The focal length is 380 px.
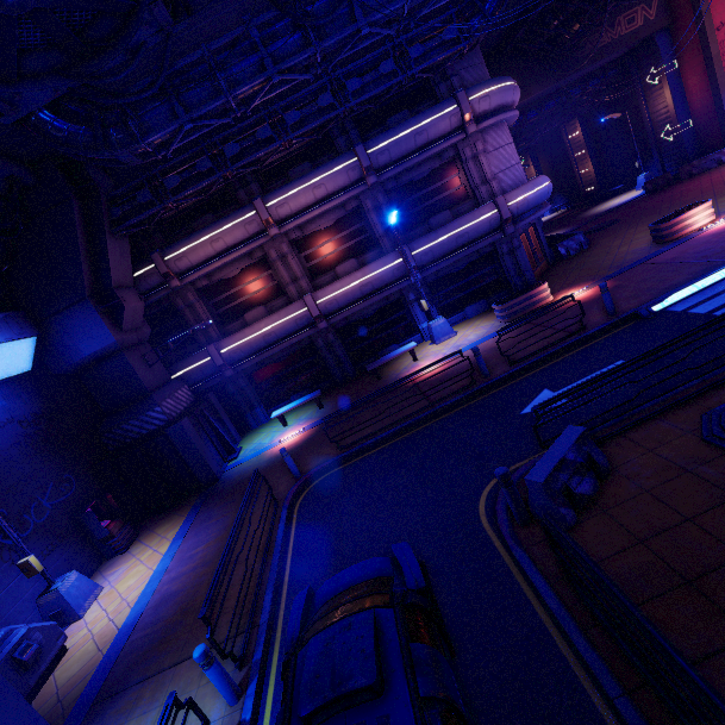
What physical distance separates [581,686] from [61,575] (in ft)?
45.4

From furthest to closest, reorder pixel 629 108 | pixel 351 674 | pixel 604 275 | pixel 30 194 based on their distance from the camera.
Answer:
pixel 629 108
pixel 604 275
pixel 30 194
pixel 351 674

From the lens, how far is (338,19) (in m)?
9.41

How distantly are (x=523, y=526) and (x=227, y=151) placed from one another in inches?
585

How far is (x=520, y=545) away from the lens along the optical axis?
6060 mm

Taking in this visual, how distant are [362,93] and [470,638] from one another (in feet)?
53.5

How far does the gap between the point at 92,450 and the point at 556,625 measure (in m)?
16.3

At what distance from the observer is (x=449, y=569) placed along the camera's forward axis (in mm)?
6491

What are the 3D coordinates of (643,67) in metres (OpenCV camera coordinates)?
(19.38, -20.40, 26.73)

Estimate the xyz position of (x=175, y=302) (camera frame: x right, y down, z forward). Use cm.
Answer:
(-885, -281, 1779)

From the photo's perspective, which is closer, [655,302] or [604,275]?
[655,302]

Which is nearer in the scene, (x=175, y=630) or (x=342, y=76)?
(x=175, y=630)

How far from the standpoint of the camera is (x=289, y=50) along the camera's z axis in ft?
31.1

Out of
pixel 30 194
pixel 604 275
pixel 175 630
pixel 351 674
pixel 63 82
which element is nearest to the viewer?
pixel 351 674

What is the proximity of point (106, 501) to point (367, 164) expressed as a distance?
16625 millimetres

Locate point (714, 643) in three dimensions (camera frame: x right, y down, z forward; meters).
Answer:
(3.60, 2.88, 3.98)

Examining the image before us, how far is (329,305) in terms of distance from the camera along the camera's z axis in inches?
697

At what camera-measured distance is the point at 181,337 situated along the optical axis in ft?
61.1

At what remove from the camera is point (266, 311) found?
1841cm

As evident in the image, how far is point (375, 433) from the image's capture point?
39.9 feet

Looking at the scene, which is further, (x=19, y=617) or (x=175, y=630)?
(x=19, y=617)

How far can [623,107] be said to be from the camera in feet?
99.0

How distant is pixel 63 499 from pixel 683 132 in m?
40.1
